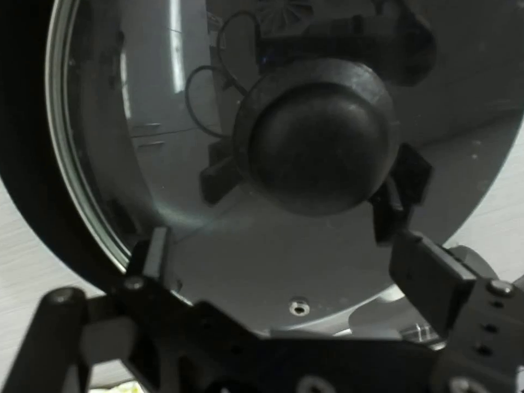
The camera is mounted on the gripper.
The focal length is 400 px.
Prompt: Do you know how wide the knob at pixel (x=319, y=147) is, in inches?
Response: About 2.1 inches.

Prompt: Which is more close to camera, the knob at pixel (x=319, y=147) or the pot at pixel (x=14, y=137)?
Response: The knob, I think.

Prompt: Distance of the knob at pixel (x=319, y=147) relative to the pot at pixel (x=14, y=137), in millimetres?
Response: 138 millimetres or so.

